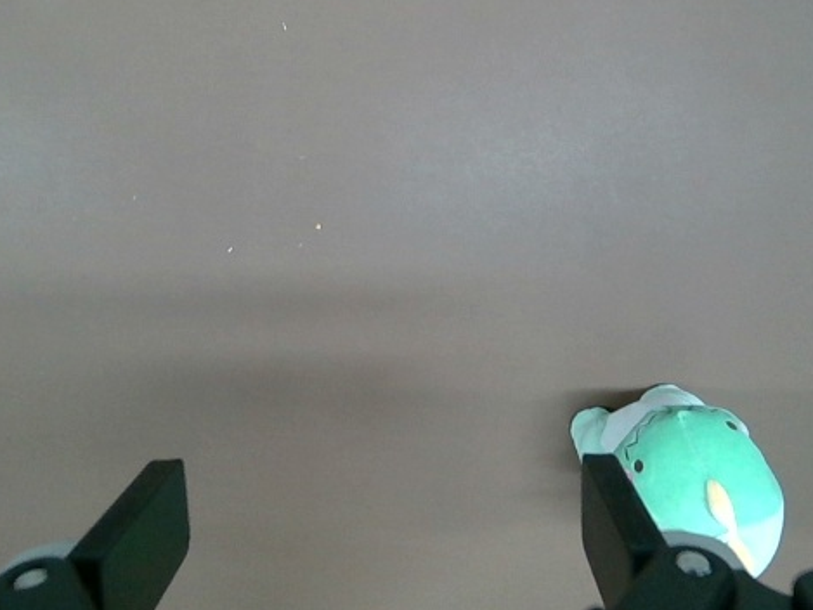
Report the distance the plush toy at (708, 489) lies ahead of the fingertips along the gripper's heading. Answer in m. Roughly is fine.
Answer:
0.23 m
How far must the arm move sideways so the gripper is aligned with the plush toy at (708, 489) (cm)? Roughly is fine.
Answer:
right by 18 cm
